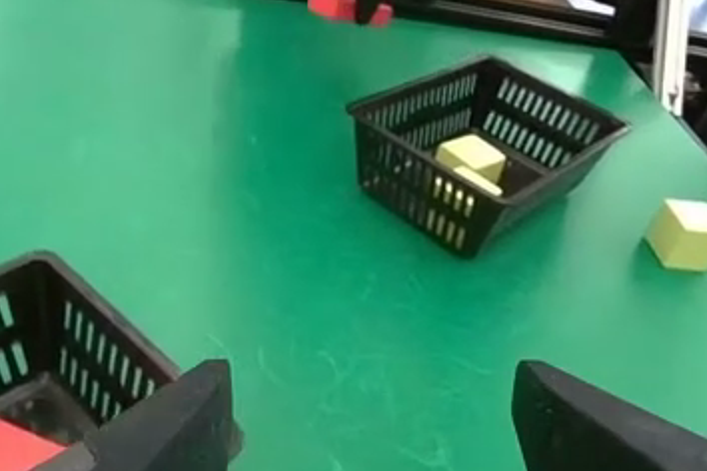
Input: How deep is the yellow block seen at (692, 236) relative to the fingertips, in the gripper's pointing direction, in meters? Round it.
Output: 0.27 m
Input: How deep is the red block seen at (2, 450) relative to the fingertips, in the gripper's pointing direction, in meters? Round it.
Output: 0.09 m
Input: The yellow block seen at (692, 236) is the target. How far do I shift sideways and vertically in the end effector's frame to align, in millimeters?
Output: 210 mm to the right, 45 mm down
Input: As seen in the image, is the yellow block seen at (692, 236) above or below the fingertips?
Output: Above
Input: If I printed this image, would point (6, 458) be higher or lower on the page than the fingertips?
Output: Lower
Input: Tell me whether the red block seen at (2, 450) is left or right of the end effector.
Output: Left
